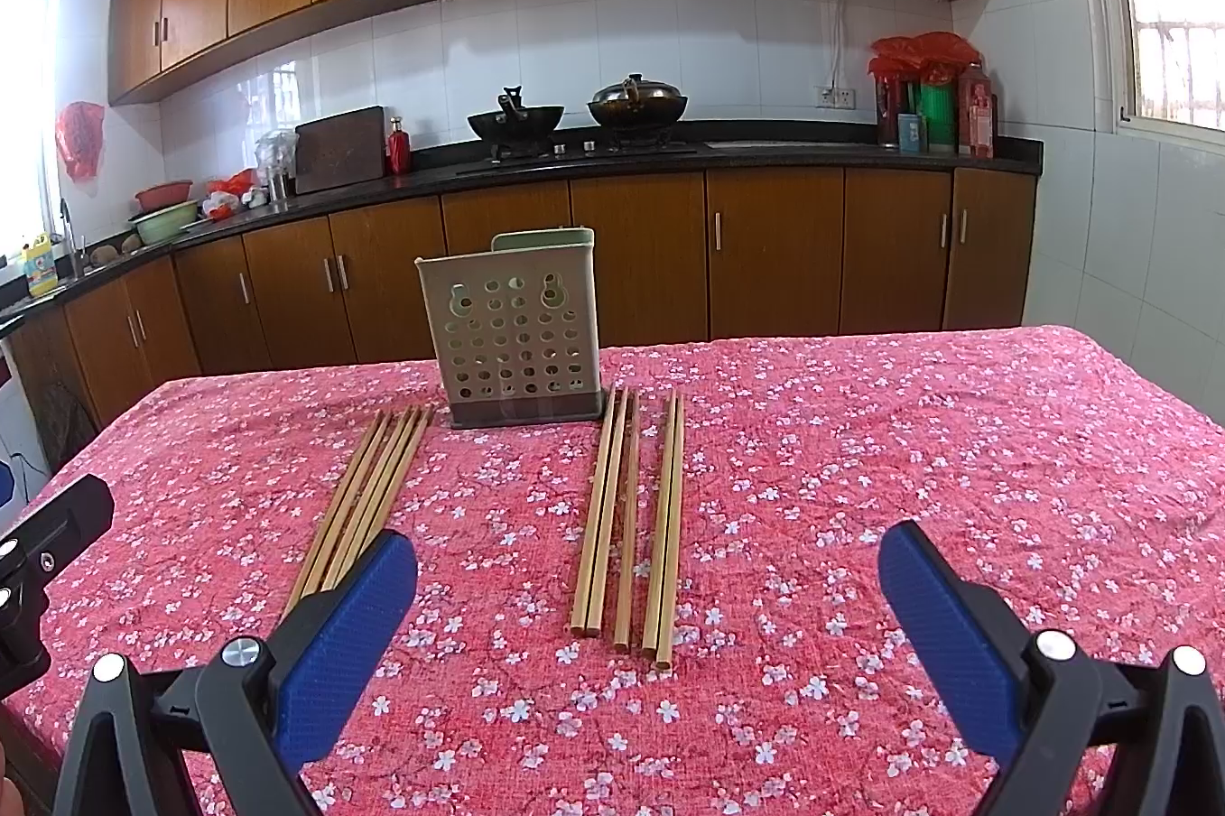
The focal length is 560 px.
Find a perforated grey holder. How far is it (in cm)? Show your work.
Pixel: (512, 311)
Opposite edges: (433, 334), (596, 322)
Apparent span = sqrt((596 - 433)^2 + (334 - 322)^2) = 163 px
True span ≈ 12.4 cm
Distance from the camera = focal length * true span / apparent span = 560 * 12.4 / 163 = 42.6 cm
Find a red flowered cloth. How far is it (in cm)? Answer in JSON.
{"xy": [526, 788], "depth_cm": 16.8}
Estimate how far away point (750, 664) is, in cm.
22.3
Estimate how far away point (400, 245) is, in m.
1.482
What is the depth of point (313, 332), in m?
1.570
